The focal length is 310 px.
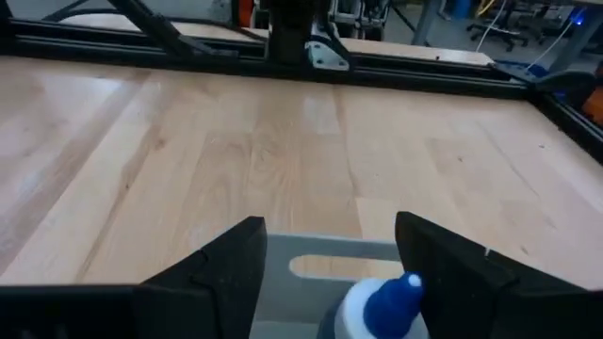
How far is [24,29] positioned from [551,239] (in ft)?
2.089

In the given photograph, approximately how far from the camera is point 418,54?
520 millimetres

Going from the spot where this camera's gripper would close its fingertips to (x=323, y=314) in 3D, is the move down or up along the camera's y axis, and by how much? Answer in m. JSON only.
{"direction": "down", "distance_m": 0.064}

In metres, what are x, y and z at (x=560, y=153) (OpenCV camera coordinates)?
(0.300, -0.021, 0.352)

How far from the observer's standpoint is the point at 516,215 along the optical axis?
27.2 cm

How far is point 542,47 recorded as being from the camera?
10.138ft

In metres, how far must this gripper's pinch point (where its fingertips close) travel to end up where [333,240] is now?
0.028

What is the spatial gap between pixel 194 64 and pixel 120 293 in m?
0.411

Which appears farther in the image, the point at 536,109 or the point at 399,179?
the point at 536,109

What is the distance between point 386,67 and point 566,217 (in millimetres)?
284

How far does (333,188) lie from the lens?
0.272 metres

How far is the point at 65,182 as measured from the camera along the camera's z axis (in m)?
0.245

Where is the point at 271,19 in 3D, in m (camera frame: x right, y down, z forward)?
(-0.039, -0.190, 0.378)

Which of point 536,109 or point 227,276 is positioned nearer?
point 227,276

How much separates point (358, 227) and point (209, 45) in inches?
13.37

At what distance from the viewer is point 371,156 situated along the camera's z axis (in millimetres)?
311

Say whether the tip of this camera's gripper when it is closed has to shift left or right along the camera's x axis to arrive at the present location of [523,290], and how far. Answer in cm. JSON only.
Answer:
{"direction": "right", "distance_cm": 3.0}

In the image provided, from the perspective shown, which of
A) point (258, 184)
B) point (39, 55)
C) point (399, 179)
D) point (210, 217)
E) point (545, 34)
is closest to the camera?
point (210, 217)

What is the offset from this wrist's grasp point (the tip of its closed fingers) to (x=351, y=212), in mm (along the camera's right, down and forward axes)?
(30, 15, 145)

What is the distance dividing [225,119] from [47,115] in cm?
17.6

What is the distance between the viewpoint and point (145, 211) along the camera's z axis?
0.764ft

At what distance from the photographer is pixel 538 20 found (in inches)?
134.62

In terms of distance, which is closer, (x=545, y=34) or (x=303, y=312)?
(x=303, y=312)

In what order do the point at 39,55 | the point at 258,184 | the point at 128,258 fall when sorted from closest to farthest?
1. the point at 128,258
2. the point at 258,184
3. the point at 39,55

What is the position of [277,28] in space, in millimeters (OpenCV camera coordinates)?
(-32, -180, 382)

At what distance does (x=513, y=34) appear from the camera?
3.156 m

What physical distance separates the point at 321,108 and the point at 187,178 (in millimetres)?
181
